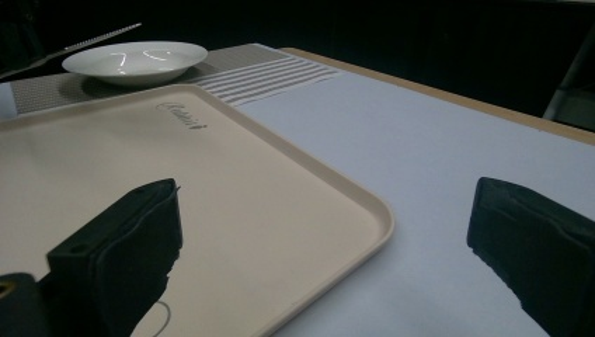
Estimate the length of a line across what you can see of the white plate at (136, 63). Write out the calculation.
True size ≈ 19.4 cm
Edges: (62, 63), (195, 63)
Size in pixels = 195 - 62 = 133 px
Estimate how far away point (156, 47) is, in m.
0.572
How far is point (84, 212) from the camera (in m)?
0.233
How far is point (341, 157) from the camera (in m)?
0.314
